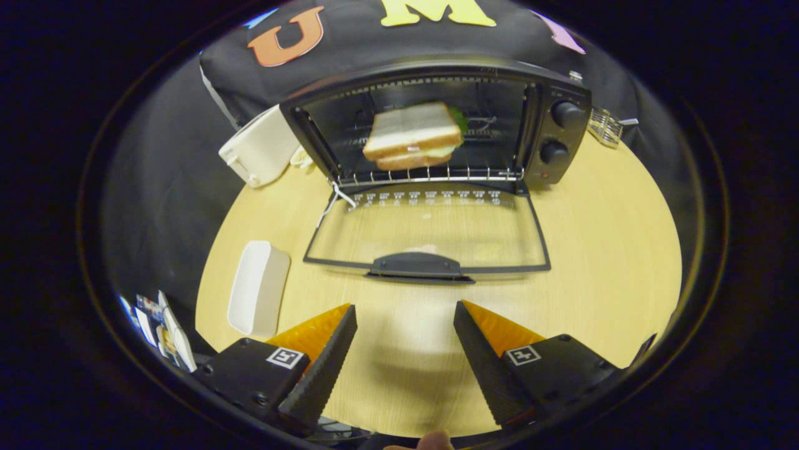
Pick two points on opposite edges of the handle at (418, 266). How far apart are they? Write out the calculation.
Actual span ≈ 8.3 cm
Endpoints: (372, 264), (460, 269)
Apparent span = √((460 − 372)² + (269 − 264)²) = 88 px
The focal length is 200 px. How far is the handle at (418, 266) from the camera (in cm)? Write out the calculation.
Distance from the camera = focal length × actual span ÷ apparent span = 200 × 8.3 ÷ 88 = 18.9 cm
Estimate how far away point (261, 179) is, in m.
0.36
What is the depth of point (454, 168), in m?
0.24
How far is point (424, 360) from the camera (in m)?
0.16
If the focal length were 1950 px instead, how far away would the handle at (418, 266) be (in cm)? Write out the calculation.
Distance from the camera = focal length × actual span ÷ apparent span = 1950 × 8.3 ÷ 88 = 183.9 cm
